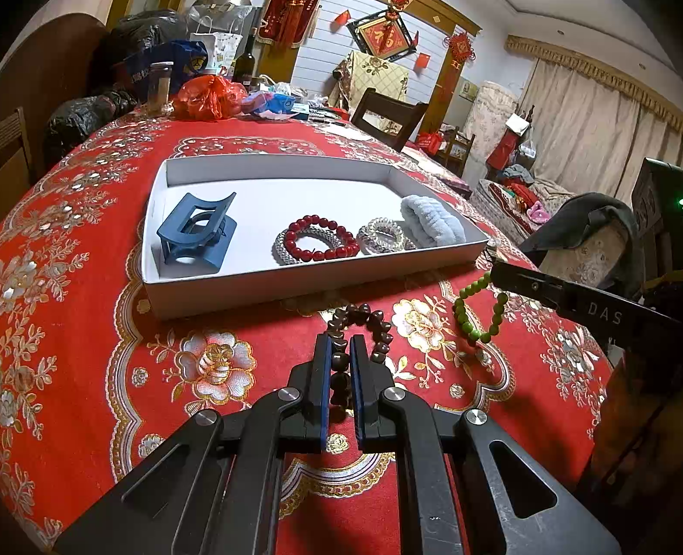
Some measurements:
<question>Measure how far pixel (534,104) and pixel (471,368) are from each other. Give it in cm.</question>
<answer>About 391.3 centimetres, straight-line.</answer>
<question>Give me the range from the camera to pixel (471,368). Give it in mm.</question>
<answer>Pixel (471,368) sits about 177 millimetres away.</answer>
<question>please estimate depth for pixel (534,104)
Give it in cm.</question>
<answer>222.0 centimetres.</answer>
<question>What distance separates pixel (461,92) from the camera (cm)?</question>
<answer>Depth: 274.1 centimetres.</answer>
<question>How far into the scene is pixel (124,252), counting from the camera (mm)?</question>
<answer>Estimated at 168 millimetres.</answer>
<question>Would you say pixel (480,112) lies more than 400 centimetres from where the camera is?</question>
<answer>No.</answer>
